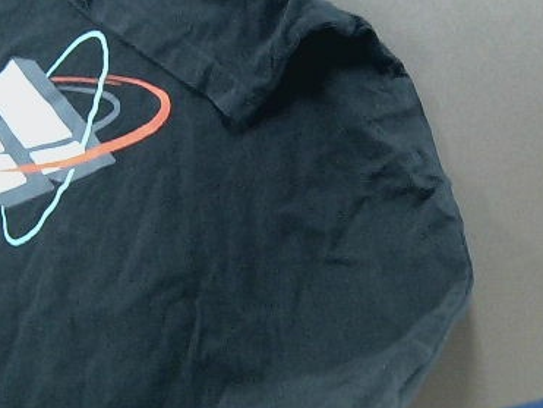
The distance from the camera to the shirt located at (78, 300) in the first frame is 46.6 cm.
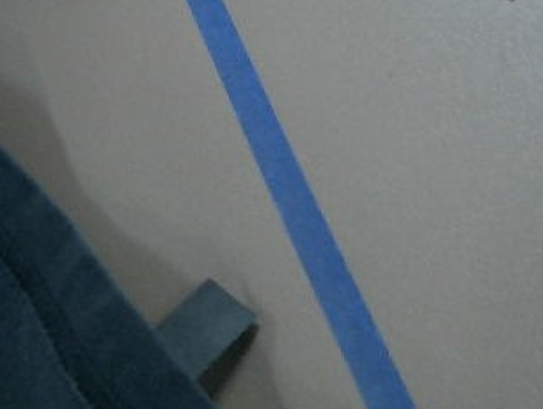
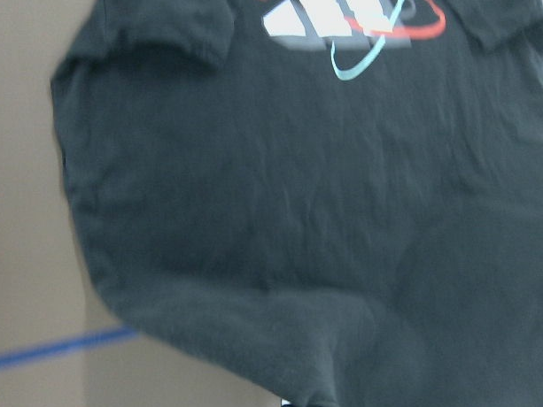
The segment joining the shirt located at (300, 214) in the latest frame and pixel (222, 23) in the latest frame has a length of 18.3 cm.
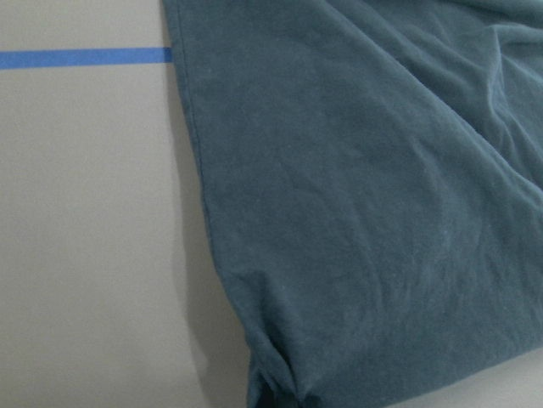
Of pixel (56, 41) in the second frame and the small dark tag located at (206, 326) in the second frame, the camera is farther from pixel (56, 41) in the second frame.
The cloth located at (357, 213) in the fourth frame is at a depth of 21.4 cm.
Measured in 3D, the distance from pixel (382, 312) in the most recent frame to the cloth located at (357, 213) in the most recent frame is 5.3 cm.
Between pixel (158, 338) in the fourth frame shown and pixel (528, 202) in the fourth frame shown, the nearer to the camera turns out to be pixel (158, 338) in the fourth frame shown.
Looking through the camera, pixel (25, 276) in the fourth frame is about 16.2 cm away.
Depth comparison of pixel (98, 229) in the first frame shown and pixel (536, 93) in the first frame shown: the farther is pixel (98, 229) in the first frame shown.
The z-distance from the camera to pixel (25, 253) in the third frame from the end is 22.3 cm.
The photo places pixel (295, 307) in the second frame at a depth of 19.8 cm.
